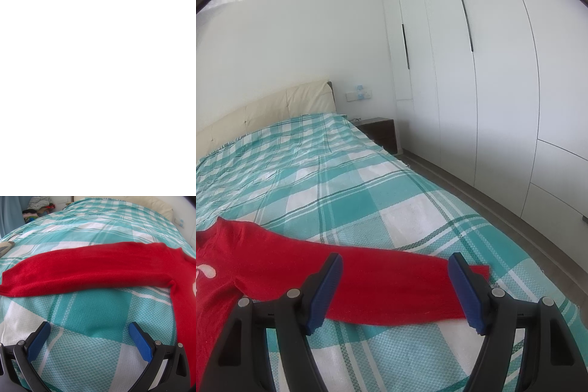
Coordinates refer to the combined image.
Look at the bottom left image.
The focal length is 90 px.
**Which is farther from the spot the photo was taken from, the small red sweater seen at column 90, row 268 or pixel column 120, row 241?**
pixel column 120, row 241

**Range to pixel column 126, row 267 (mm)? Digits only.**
137

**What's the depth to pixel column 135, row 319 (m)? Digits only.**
0.095

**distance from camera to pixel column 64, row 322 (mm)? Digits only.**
92

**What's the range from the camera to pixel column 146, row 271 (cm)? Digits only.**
13.3

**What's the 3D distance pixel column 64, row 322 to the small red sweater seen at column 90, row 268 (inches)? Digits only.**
3.2

